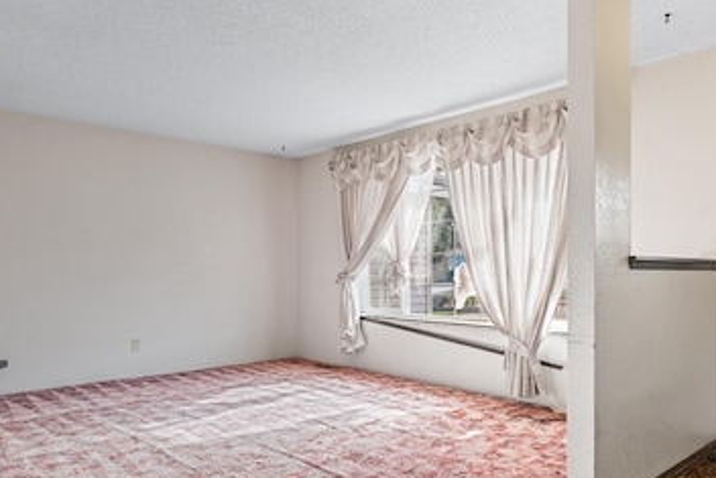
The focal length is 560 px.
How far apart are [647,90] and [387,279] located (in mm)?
3021

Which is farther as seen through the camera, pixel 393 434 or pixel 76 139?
pixel 76 139

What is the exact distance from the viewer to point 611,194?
2.28 meters

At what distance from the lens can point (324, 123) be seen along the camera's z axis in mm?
5159

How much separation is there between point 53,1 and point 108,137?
258 centimetres

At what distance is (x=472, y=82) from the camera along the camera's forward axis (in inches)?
159

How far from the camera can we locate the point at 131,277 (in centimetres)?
550

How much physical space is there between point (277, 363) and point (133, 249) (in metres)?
1.92

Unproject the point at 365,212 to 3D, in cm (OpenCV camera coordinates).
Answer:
(9, -24, 563)

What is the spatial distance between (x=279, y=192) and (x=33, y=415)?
342 cm

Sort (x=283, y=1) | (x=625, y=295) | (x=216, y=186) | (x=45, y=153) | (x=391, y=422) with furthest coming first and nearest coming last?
(x=216, y=186)
(x=45, y=153)
(x=391, y=422)
(x=283, y=1)
(x=625, y=295)

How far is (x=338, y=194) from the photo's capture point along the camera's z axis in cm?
600

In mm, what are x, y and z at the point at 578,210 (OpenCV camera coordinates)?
(906, -109, 2228)

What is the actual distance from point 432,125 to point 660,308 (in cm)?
296

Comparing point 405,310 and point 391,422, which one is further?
point 405,310

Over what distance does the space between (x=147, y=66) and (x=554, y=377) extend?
11.6 ft

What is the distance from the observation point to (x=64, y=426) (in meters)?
3.77

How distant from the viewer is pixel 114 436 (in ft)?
11.5

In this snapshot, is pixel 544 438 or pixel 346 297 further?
pixel 346 297

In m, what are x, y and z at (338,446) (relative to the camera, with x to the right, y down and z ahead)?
(-0.10, 1.21, 3.16)

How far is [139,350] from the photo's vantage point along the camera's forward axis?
5.51 metres

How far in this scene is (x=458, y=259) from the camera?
16.6 ft

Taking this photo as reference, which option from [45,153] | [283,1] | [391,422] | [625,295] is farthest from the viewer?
[45,153]
